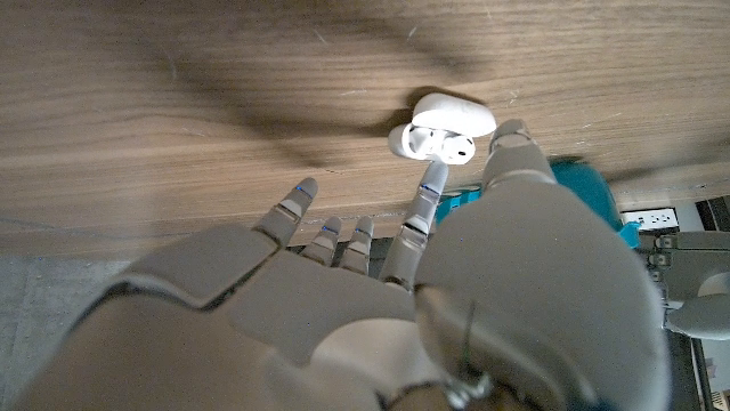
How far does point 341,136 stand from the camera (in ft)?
0.617

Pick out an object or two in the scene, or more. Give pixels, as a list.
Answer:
- white AirPod (424, 144)

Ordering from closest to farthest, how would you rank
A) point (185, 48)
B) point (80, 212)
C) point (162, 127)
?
point (185, 48), point (162, 127), point (80, 212)

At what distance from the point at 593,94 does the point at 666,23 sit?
48mm

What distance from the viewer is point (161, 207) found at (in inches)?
11.36

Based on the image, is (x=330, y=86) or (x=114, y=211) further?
(x=114, y=211)

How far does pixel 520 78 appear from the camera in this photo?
148 millimetres

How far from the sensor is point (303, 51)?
117 millimetres

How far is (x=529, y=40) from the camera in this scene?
4.87 inches

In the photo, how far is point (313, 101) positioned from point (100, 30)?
8.8cm

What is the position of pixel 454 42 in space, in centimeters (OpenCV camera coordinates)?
(4.1, -7.6, 12.1)

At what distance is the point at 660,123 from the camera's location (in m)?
0.218

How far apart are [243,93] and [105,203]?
246mm

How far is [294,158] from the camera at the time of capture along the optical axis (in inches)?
8.31

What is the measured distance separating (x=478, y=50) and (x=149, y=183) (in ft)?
0.912

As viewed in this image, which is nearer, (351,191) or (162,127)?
(162,127)

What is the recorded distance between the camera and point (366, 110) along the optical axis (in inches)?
6.36

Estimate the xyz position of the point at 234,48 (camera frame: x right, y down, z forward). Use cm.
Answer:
(-6.0, -6.8, 11.2)
